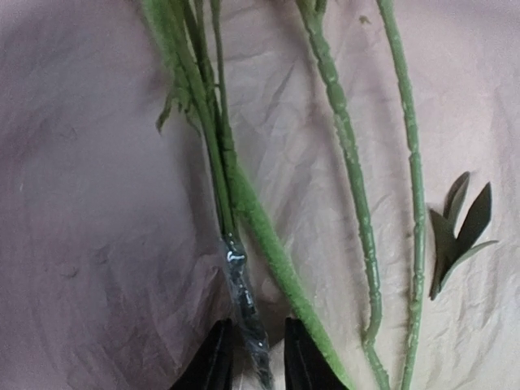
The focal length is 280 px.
With pixel columns counted from the left edge, is the dark green leaf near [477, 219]'s column minus the centre column positive or negative?
1) negative
2) positive
2
Is the claim 'the wrapping paper near [114, 292] is not on the right side of the photo' correct?
1) no
2) yes
2
If air were blown at the dark green leaf from the outside inward toward the photo's middle, which way would the dark green leaf be pushed, left or right?
1) right
2) left
2
